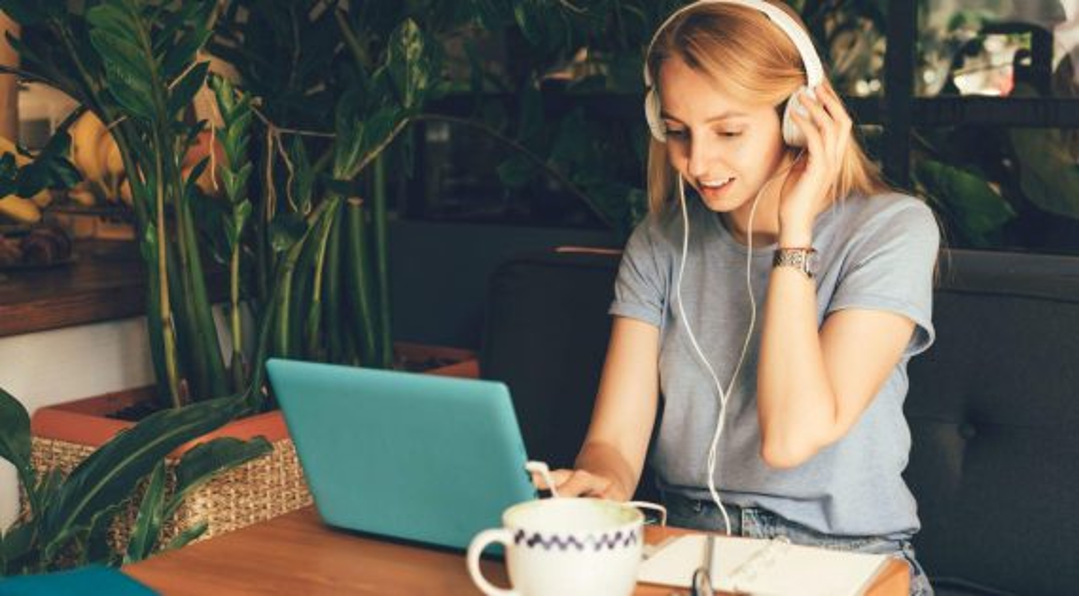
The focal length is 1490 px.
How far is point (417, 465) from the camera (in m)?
1.327
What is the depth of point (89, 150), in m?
3.139
